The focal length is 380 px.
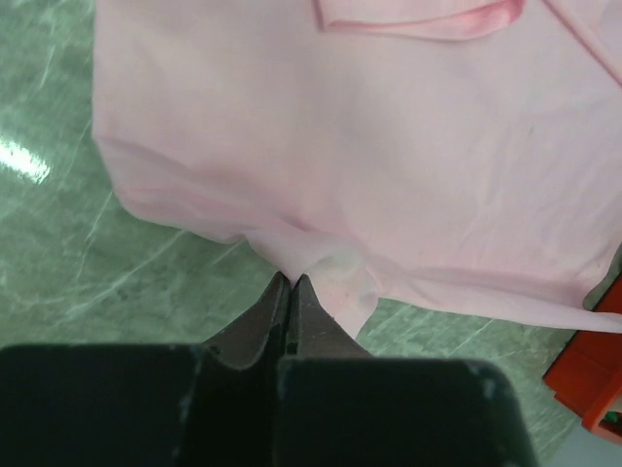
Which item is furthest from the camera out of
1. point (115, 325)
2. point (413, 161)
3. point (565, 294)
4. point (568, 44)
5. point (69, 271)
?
point (565, 294)

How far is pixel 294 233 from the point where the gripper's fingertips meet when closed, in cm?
9.3

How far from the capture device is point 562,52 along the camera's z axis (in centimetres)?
31.5

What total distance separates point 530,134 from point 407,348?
0.743ft

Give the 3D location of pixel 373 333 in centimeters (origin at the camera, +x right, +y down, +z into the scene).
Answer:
(5.8, 8.7, 34.2)

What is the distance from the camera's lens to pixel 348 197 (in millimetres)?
276

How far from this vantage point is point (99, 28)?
7.07 inches

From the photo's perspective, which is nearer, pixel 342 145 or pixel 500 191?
pixel 342 145

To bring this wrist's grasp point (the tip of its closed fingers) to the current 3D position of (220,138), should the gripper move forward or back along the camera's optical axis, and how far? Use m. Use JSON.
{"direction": "forward", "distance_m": 0.073}

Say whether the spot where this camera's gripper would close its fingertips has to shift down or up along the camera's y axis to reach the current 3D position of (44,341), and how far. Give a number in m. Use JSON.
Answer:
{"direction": "down", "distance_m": 0.044}

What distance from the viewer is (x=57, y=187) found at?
0.644ft

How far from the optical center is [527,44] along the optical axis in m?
0.296

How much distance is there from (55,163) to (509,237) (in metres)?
0.378

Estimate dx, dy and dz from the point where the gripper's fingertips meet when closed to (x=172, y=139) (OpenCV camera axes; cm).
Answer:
(-7.0, -7.1, 6.2)

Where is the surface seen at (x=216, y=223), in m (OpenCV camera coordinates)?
(-0.057, -0.008, 0.233)

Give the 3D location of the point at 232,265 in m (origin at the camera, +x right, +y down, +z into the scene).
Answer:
(-0.052, 0.020, 0.256)

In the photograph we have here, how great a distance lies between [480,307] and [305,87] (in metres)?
0.283

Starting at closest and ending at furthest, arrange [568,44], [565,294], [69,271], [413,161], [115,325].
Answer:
[69,271], [115,325], [413,161], [568,44], [565,294]

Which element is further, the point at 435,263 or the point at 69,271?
the point at 435,263

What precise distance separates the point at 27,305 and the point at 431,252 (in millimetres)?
293

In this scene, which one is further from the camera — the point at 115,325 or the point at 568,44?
the point at 568,44

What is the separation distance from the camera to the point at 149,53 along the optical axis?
0.629 ft

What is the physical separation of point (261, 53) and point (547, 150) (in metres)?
0.286

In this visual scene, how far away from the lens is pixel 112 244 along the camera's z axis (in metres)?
0.218

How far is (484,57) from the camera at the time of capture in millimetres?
282

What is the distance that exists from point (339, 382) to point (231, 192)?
214 mm

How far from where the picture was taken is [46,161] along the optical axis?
19.0 cm
